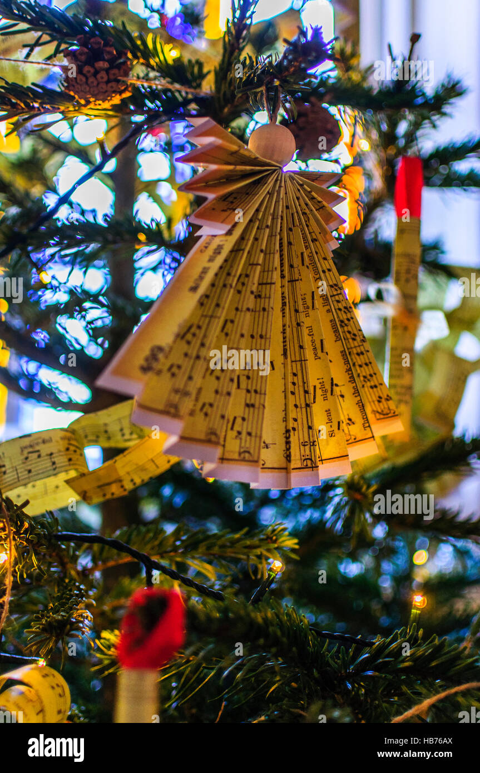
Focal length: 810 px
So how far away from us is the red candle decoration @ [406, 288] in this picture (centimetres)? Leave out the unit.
39.1
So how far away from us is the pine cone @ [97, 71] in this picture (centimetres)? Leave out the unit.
31.8
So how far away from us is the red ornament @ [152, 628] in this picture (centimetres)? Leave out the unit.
24.4
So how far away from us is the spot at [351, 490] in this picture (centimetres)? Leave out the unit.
38.5
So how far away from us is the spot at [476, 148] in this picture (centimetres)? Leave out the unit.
40.3
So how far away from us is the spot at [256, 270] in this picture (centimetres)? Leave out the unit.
27.0
